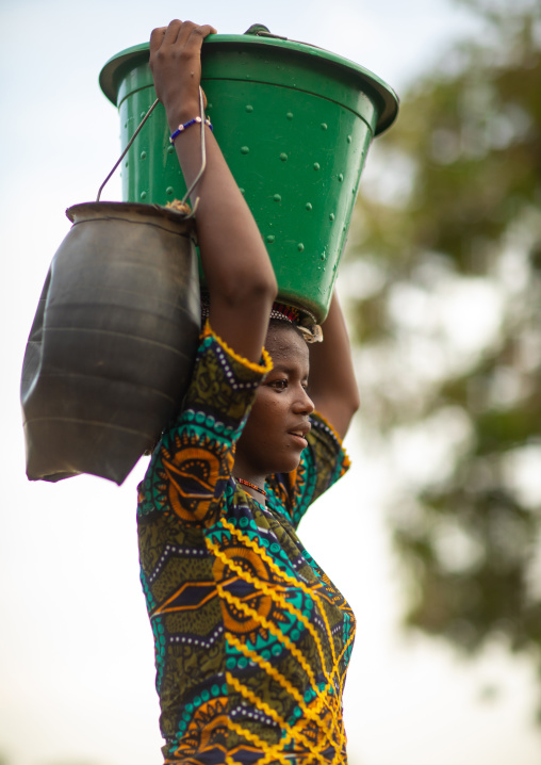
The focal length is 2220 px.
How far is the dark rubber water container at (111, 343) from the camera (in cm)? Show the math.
Endpoints: (132, 203), (93, 476)
Actual span: about 33.7 cm
Span in pixels = sqrt((132 - 93)^2 + (476 - 203)^2) = 276 px
Distance from the camera = focal length * actual span / span in pixels = 2220 * 33.7 / 276 = 271.1 cm
